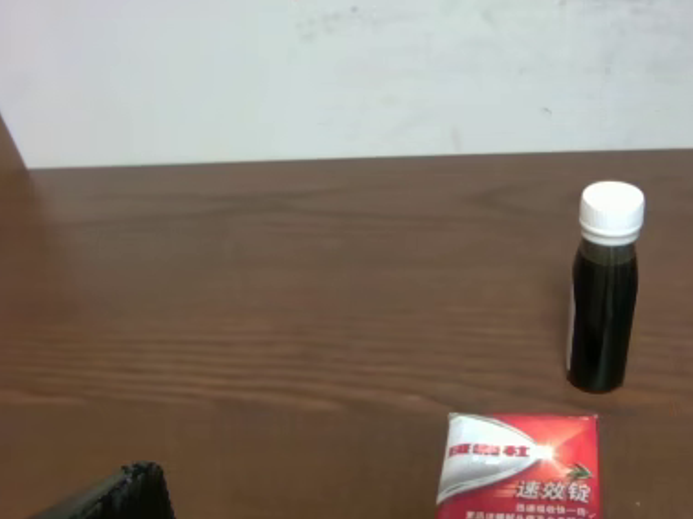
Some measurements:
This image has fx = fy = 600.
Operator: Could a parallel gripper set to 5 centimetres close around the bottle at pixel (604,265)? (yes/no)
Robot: yes
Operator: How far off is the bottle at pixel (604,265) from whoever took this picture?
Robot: The bottle at pixel (604,265) sits 28.8 centimetres from the camera.
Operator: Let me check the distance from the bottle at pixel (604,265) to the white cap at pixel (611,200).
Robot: The distance separating the bottle at pixel (604,265) and the white cap at pixel (611,200) is roughly 3.3 centimetres.
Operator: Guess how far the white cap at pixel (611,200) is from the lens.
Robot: The z-distance from the camera to the white cap at pixel (611,200) is 27.4 centimetres.
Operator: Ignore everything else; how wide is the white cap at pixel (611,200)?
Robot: A gripper closing on the white cap at pixel (611,200) needs an opening of about 2.8 centimetres.
